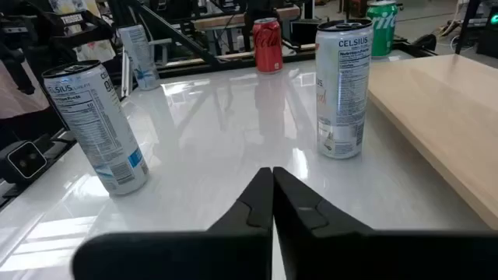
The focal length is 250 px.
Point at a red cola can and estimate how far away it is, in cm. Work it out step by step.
Pixel: (265, 29)
Edges: (265, 18), (269, 72)
Apparent size = sqrt((269 - 265)^2 + (72 - 18)^2) = 54 px
Actual size ≈ 12.7 cm
Distance = focal length * actual size / apparent size = 250 * 12.7 / 54 = 58.8 cm
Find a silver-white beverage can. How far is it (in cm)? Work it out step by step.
Pixel: (132, 34)
Edges: (131, 26), (148, 89)
Apparent size = sqrt((148 - 131)^2 + (89 - 26)^2) = 65 px
Actual size ≈ 15.2 cm
Distance = focal length * actual size / apparent size = 250 * 15.2 / 65 = 58.5 cm
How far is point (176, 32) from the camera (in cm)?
67.9
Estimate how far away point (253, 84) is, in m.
0.588
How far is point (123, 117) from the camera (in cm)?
28.8
